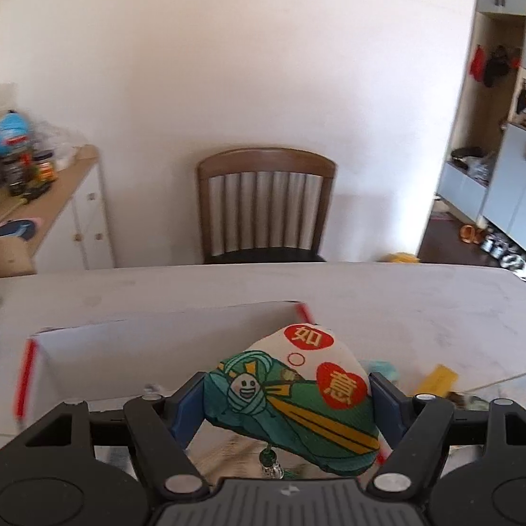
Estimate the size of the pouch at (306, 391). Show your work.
Actual size ≈ 6.2 cm
Edges: (226, 358), (373, 419)
Apparent size = √((373 - 226)² + (419 - 358)²) = 159 px
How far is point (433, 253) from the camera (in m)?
2.312
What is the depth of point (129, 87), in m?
0.865
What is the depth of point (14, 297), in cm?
45.8
